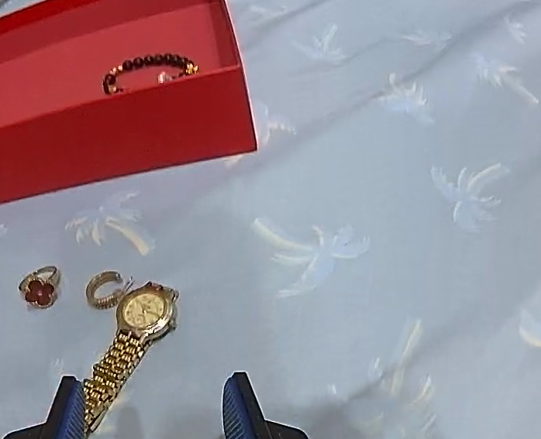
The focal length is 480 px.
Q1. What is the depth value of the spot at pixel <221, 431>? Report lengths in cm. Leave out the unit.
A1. 14

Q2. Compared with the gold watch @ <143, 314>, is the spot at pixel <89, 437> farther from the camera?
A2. no

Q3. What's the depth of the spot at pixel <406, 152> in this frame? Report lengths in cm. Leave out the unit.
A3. 23

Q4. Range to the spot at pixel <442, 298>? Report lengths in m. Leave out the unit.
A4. 0.17

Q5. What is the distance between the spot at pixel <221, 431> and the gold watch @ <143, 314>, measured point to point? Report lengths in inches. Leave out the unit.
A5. 2

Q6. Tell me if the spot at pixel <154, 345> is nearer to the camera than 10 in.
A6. yes

